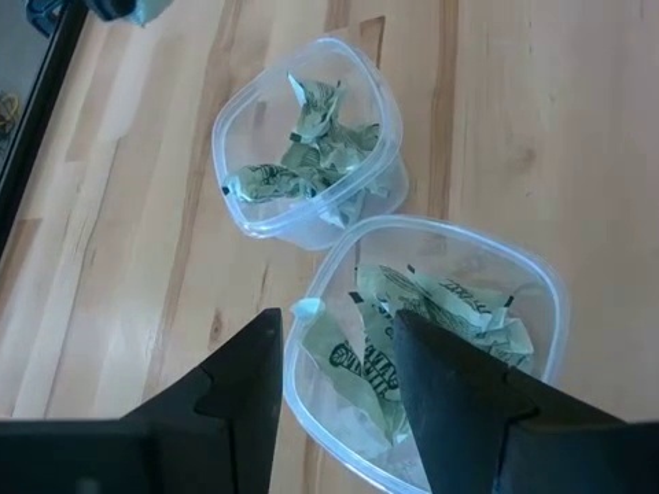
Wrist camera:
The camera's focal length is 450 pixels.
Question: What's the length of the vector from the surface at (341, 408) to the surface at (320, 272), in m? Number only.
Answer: 0.078

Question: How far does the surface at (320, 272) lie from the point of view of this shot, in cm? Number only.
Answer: 22.6

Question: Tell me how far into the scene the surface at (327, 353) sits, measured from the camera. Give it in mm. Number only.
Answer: 159

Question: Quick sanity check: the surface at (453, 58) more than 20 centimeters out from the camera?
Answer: yep

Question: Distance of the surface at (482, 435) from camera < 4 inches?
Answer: yep

